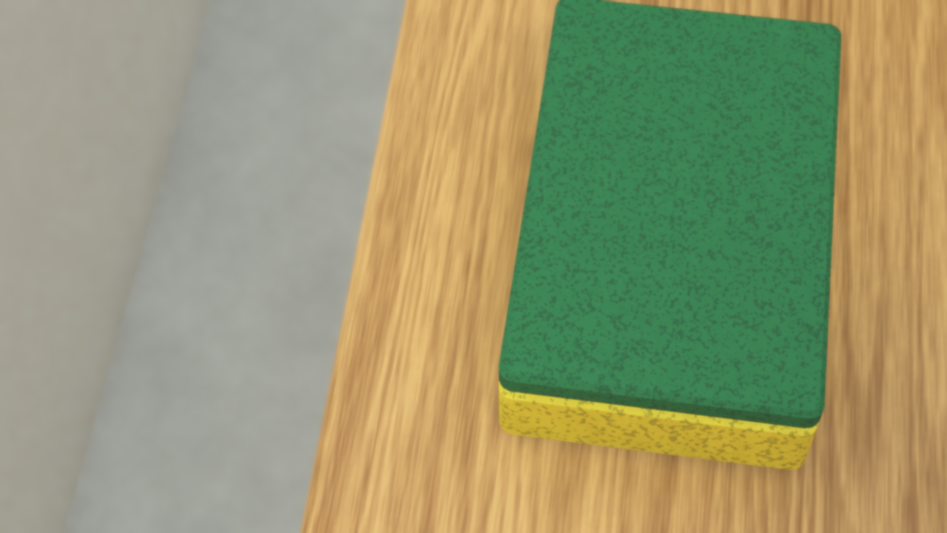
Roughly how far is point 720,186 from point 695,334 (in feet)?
0.10

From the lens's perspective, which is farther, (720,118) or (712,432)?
(720,118)

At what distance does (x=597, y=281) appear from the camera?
11.76 inches

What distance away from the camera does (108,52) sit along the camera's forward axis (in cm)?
110.0

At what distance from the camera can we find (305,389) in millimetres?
1165

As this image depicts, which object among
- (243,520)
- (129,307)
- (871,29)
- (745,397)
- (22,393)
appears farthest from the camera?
(129,307)

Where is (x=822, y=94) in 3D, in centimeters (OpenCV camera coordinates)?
(6.7, -3.3, 31.9)

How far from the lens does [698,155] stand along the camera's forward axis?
31.3cm

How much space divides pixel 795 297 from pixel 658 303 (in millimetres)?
24

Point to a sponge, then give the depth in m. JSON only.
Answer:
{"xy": [677, 235], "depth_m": 0.303}

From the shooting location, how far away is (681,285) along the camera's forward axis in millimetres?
298

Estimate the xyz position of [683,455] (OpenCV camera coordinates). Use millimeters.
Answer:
(38, 35, 305)

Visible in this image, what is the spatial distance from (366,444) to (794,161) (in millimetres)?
96

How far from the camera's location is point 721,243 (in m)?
0.30

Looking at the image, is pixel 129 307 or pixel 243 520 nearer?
pixel 243 520

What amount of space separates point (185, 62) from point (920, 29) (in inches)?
39.02

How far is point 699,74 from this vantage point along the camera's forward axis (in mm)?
322

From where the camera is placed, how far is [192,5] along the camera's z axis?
50.96 inches
